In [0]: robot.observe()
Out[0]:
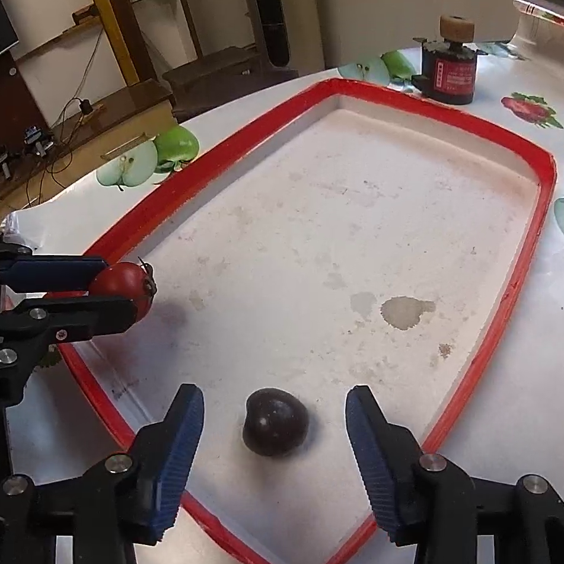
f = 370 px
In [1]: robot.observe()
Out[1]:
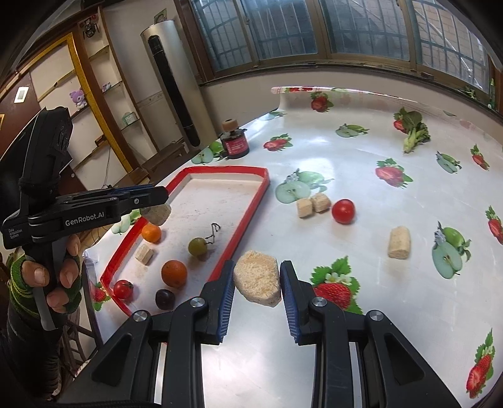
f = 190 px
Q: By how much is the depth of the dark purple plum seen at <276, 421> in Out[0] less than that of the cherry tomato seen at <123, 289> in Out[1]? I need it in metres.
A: 0.088
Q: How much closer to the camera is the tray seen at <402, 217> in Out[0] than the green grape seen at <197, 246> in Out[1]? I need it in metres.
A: 0.043
